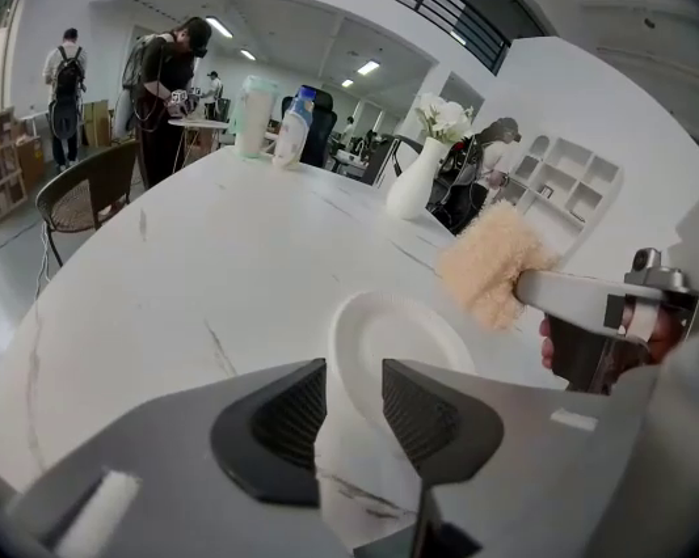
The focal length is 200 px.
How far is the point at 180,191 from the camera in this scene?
21.8 centimetres

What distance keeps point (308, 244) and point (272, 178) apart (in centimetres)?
22.6

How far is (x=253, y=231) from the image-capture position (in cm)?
21.8

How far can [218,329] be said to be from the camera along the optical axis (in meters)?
0.12

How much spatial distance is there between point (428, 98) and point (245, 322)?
1.729ft

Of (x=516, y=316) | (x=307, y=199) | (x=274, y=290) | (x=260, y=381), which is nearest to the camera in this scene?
(x=260, y=381)

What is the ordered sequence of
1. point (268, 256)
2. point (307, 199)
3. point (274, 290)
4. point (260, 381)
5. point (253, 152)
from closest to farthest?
point (260, 381) → point (274, 290) → point (268, 256) → point (307, 199) → point (253, 152)

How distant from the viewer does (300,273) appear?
19.9 centimetres

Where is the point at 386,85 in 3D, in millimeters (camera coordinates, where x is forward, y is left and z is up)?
(3402, -866, 4540)

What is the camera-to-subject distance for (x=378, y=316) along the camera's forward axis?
0.20 metres

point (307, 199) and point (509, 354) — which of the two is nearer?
point (509, 354)

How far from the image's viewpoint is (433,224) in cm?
56.4

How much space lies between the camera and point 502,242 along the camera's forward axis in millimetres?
117

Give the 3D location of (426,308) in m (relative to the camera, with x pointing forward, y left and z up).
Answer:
(0.220, -0.089, -0.035)

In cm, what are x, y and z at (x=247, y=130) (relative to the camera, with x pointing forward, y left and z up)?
(36.4, 24.4, 34.8)

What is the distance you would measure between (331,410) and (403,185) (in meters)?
0.47

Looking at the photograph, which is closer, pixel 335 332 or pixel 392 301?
pixel 335 332

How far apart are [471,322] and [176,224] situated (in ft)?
1.29

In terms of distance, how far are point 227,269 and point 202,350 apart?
80 millimetres

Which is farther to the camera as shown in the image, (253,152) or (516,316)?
(253,152)

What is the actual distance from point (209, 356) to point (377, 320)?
0.14 meters

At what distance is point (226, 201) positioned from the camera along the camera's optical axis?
0.24 metres

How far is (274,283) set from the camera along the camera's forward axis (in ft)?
0.57
